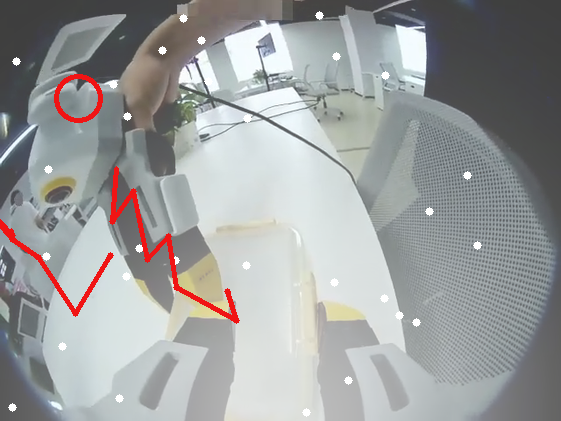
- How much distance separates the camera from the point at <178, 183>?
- ~9.1 centimeters
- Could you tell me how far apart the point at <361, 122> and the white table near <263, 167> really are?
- ~279.4 centimeters
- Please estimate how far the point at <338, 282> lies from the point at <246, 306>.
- ~10.6 centimeters
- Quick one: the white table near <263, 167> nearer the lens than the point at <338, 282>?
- no
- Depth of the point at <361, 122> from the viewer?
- ~242.0 centimeters
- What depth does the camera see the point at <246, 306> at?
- ~19.1 centimeters
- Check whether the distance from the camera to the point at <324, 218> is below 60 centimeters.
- yes
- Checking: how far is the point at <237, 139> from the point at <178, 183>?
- ~56.5 centimeters
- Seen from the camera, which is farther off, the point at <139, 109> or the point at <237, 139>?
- the point at <237, 139>
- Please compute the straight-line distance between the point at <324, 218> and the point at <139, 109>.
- ~24.4 centimeters
